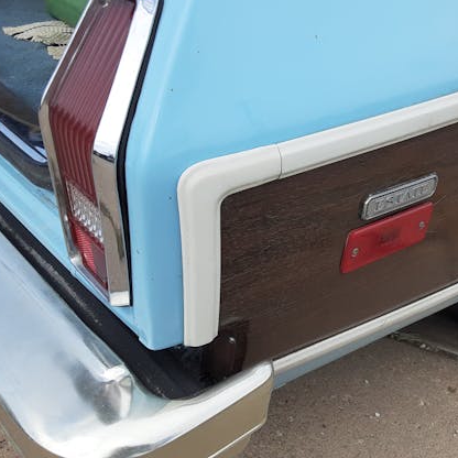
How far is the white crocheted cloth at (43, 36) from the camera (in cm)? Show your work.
Opposite edges: (3, 27), (61, 56)
Actual size ≈ 26.8 cm
Size in pixels = √((61 - 3)² + (56 - 27)²) = 65 px
Focal length ≈ 700 px
Depth = focal length × actual size / size in pixels = 700 × 26.8 / 65 = 288.6 cm
